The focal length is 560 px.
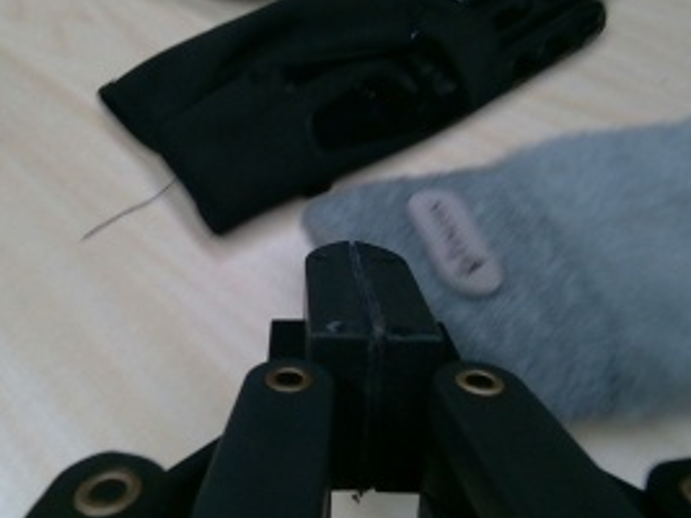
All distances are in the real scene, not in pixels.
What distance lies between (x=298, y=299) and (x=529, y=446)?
0.401 feet

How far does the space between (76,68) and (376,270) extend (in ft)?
0.657

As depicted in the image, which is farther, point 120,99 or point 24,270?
point 120,99

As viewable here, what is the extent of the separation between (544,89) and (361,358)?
0.186 m

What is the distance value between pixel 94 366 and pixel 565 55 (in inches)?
8.47

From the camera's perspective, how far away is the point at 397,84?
207mm

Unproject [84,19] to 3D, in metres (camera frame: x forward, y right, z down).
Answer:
(0.249, -0.122, -0.112)

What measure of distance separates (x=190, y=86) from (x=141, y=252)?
0.067 meters

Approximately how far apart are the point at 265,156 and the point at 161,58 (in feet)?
0.224

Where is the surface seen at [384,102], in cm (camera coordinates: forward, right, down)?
(20.3, 1.3, -5.6)

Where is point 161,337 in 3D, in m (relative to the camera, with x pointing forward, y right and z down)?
(0.171, -0.057, 0.025)

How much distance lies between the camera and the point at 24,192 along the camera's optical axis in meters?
0.198

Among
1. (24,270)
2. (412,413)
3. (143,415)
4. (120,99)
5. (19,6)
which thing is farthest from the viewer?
(19,6)

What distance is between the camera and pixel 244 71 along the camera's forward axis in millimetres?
211

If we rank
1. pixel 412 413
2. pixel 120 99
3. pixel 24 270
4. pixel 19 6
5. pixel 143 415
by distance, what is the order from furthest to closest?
pixel 19 6 > pixel 120 99 > pixel 24 270 > pixel 143 415 > pixel 412 413

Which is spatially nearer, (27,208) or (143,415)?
(143,415)

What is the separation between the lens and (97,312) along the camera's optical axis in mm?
175

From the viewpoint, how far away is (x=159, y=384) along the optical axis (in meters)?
0.164

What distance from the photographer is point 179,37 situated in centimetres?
24.2

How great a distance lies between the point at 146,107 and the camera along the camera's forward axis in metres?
0.206

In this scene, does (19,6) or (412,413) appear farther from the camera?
(19,6)

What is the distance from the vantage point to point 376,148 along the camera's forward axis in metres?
0.196

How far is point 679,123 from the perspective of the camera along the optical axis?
207mm
